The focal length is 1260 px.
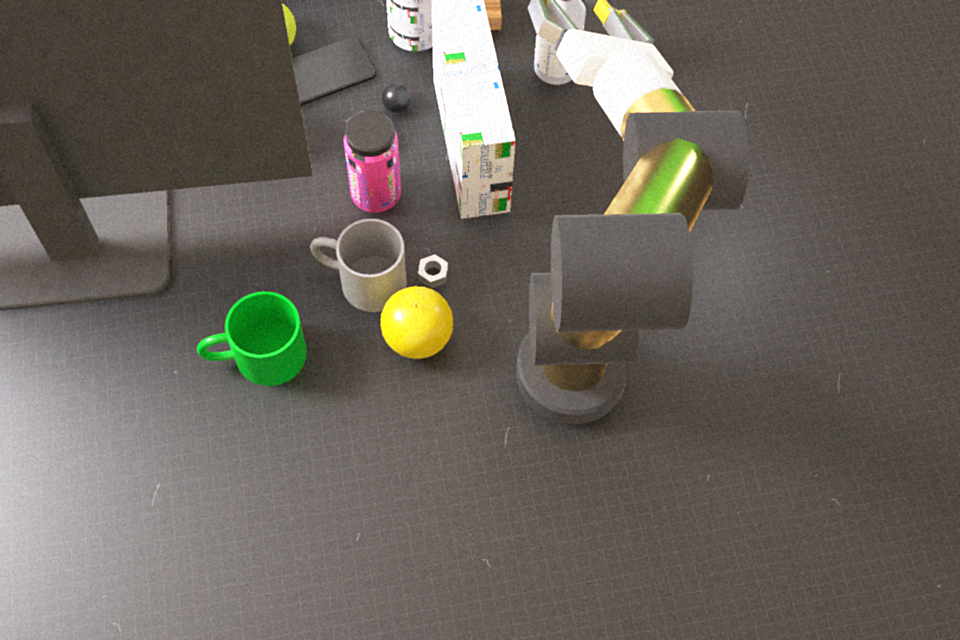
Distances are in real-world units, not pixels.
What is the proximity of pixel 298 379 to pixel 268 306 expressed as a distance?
0.295 ft

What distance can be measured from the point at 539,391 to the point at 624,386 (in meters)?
0.096

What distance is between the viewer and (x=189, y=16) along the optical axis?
1.184 meters

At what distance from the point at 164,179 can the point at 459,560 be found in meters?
0.536

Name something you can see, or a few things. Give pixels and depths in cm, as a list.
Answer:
- phone (332,69): 162.4 cm
- jar (372,161): 143.4 cm

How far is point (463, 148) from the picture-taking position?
1402mm

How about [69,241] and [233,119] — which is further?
[69,241]

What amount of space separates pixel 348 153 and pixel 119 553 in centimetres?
50.8

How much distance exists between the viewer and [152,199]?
60.13 inches

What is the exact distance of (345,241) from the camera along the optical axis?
1440mm

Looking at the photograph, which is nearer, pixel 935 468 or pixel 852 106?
pixel 935 468

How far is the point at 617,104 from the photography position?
1.264 m

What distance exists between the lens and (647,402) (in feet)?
4.685

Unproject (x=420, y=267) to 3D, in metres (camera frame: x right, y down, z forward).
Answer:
(-0.070, -0.062, 1.483)

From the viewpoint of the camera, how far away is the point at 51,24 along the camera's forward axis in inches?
46.04

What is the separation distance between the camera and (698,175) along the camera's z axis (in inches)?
45.10

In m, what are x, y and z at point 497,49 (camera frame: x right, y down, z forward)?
(0.023, -0.356, 1.654)

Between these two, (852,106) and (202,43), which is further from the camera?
(852,106)
